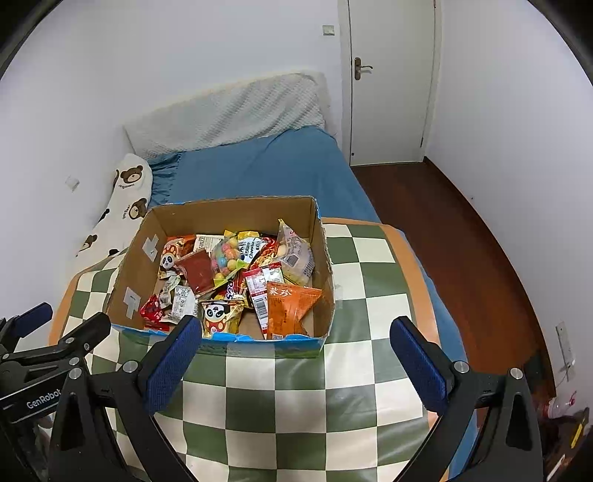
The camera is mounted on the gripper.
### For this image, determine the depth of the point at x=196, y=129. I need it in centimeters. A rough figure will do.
139

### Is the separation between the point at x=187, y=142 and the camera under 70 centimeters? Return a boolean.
false

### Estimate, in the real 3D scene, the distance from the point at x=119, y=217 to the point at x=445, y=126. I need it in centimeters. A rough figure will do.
256

